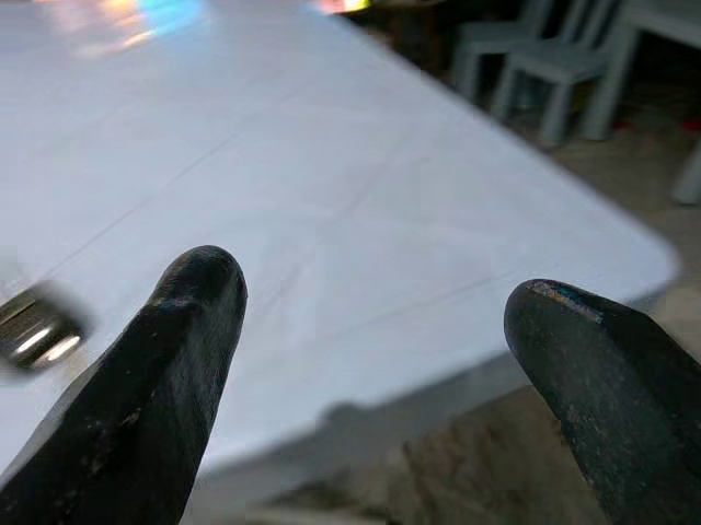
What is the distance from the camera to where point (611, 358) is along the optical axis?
7.0 cm

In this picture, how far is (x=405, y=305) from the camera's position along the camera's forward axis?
0.667ft

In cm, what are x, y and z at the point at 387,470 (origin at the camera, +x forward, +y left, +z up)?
(85.1, -6.4, -39.2)

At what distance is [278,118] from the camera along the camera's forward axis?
1.129ft

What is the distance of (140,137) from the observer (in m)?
0.33

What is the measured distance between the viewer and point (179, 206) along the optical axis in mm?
264

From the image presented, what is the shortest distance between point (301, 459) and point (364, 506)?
74.9 cm

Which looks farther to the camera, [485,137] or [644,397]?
[485,137]

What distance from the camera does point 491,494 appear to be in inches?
32.31

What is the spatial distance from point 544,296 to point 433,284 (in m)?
0.12

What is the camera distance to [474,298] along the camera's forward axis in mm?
205

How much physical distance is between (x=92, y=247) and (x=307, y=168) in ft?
0.44

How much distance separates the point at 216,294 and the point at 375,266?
0.14 metres

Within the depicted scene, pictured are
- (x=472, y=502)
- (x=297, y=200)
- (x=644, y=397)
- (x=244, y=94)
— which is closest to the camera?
(x=644, y=397)

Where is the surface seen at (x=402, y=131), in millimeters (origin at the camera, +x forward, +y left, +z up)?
(324, -36, 99)

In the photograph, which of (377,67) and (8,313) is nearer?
(8,313)

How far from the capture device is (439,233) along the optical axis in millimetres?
239
